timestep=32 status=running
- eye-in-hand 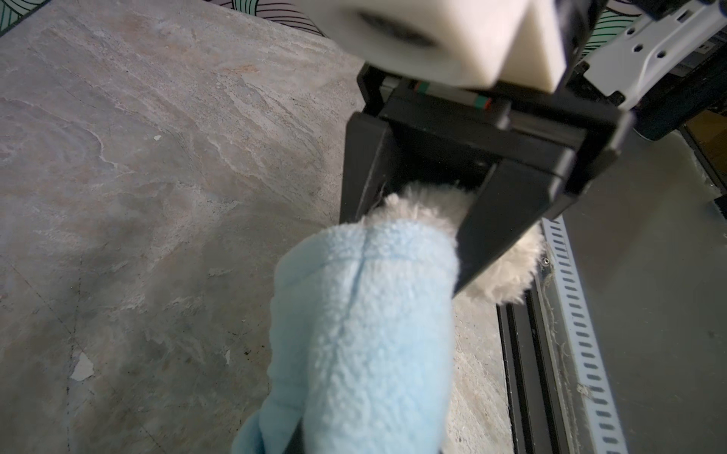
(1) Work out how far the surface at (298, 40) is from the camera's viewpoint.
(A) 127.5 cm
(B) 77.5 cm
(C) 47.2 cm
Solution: (C)
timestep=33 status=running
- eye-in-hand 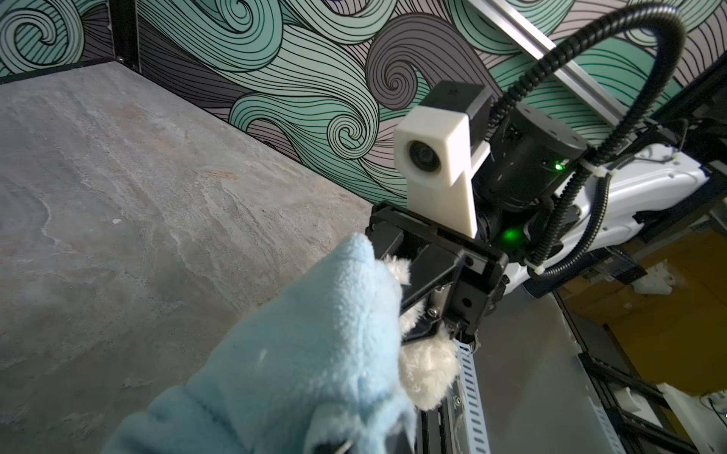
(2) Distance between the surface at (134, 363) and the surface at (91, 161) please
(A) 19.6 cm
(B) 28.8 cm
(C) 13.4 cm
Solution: (B)
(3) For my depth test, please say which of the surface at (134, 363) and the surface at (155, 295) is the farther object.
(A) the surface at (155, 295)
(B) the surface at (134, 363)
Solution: (A)
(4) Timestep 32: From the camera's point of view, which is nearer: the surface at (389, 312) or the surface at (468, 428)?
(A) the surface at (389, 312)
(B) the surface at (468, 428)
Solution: (A)
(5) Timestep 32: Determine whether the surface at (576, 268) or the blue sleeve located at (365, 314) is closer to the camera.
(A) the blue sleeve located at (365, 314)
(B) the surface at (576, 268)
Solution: (A)
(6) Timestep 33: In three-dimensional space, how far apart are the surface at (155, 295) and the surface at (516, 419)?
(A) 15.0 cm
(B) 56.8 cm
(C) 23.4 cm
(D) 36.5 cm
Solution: (B)
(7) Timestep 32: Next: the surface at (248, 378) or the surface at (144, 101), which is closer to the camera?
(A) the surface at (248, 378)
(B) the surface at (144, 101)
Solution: (A)
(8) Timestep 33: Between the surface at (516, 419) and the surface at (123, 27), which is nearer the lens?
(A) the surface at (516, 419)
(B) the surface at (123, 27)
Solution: (A)
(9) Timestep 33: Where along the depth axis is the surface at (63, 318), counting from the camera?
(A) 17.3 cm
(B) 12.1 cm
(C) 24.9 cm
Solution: (C)
